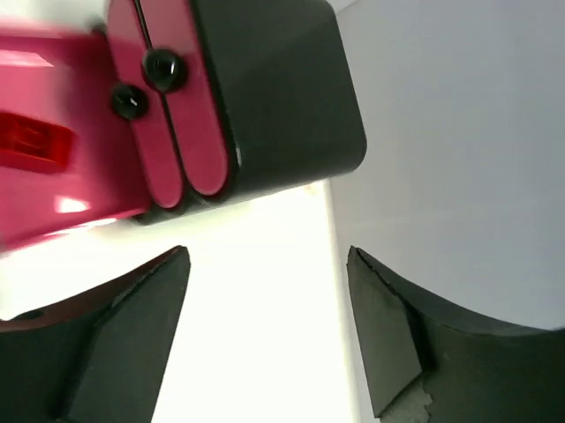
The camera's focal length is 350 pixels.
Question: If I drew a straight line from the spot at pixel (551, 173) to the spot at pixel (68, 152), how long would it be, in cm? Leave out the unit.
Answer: 50.7

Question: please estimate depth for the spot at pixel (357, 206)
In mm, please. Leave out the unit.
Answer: 584

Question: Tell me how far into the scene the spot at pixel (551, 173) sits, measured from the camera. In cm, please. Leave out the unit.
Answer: 40.2

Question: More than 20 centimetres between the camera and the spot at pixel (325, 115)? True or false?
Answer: True

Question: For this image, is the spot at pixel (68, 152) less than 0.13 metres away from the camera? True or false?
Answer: False

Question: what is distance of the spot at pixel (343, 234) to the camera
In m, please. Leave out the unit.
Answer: 0.603

